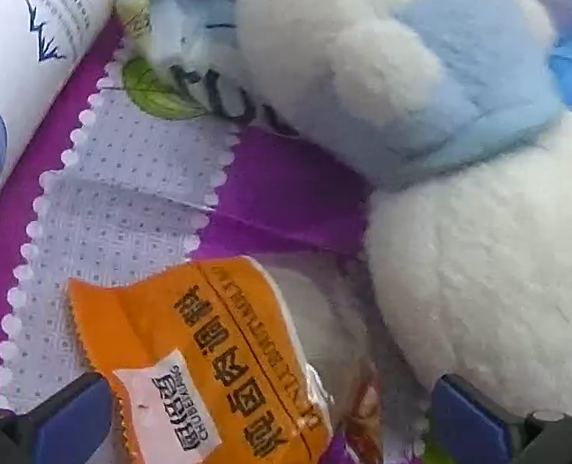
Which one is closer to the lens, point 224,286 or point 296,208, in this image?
point 224,286
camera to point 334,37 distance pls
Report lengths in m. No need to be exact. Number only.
0.17
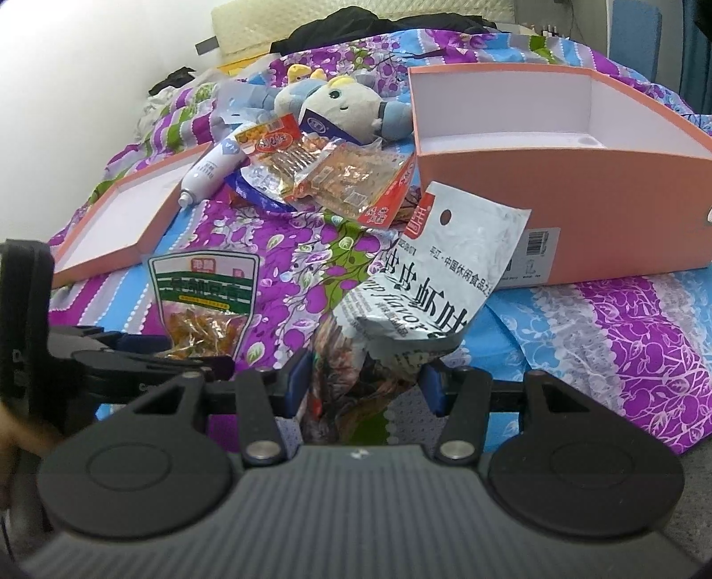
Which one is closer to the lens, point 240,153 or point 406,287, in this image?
point 406,287
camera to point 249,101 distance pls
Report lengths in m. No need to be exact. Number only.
0.59
